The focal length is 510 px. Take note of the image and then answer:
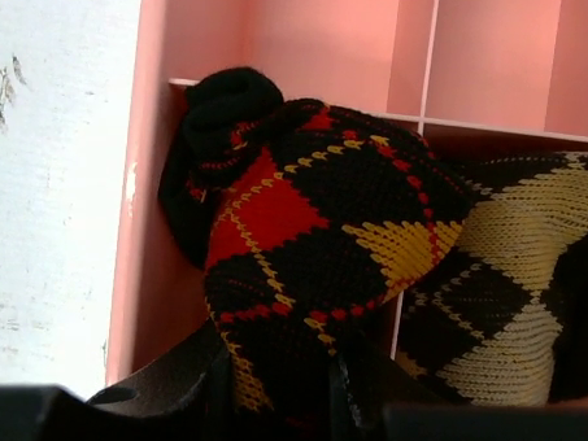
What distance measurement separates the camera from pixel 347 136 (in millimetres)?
104

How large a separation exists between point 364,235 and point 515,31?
0.434 feet

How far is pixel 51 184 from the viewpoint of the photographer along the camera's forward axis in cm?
19.5

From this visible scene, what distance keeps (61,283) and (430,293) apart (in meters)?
0.138

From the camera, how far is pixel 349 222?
98 mm

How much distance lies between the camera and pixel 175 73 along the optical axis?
13.1cm

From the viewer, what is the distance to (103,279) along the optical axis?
0.639 feet

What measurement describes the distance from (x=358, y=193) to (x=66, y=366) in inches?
6.00

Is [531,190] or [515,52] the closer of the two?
[531,190]

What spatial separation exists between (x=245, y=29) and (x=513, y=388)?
0.489ft

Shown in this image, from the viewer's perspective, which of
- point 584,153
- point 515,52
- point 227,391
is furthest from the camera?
point 515,52

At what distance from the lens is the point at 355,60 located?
188 mm

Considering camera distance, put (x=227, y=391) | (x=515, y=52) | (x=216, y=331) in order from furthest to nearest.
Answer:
(x=515, y=52), (x=216, y=331), (x=227, y=391)

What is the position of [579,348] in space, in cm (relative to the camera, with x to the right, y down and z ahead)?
(8.6, 3.9, 14.7)

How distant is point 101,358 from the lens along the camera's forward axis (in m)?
0.195

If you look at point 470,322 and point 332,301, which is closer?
point 332,301

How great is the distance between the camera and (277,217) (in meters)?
0.100

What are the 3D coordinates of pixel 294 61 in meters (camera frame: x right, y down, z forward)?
(0.000, -0.058, 0.188)

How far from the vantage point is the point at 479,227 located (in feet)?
0.456

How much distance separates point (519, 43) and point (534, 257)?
91 mm

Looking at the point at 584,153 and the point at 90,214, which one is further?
the point at 90,214

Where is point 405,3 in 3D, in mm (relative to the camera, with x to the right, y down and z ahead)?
(40, -78, 185)

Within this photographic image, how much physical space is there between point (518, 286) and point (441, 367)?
0.102 ft
